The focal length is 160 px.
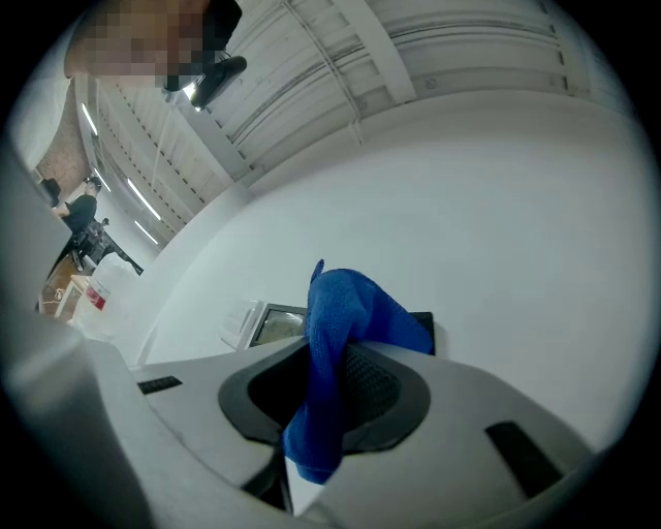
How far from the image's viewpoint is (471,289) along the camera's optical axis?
0.352 ft

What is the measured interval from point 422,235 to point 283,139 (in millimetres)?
1809

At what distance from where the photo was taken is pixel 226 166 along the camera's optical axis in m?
1.41

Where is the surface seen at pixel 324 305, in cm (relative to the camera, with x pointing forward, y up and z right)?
(10.1, -2.9, -0.3)

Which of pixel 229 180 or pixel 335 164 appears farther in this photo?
pixel 229 180

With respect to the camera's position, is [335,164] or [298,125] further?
[298,125]

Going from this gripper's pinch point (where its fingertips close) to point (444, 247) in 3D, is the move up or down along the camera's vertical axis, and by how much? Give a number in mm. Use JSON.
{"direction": "up", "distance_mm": 68}

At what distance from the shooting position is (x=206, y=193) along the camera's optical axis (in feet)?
7.16

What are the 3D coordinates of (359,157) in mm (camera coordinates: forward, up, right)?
(573, 432, 124)

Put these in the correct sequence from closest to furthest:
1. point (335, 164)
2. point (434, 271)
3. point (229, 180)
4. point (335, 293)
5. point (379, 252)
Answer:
point (335, 293), point (434, 271), point (379, 252), point (335, 164), point (229, 180)

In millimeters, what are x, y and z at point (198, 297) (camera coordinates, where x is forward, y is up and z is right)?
(445, -125, -460)

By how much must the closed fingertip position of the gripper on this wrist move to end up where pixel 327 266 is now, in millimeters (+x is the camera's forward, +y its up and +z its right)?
(125, 46, 4)

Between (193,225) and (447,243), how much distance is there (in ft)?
5.22

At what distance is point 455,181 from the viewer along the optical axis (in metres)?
0.21

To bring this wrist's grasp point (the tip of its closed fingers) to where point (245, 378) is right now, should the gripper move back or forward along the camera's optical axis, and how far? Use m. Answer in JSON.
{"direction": "back", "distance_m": 0.055}

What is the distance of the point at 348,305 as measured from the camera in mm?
101

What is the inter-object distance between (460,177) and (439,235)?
162mm

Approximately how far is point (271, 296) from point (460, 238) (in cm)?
28.3

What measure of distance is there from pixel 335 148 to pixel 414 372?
1251 millimetres

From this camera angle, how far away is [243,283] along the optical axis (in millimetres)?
330

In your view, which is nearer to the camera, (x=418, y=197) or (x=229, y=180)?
(x=418, y=197)

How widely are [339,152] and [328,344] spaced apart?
1.02 metres

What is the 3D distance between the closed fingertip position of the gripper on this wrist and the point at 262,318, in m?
0.13

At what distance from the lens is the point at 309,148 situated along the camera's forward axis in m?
1.03

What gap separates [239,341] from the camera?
21.1 centimetres

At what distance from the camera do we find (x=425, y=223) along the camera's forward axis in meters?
0.19

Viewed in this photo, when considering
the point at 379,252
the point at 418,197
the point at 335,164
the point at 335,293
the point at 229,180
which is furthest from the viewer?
the point at 229,180
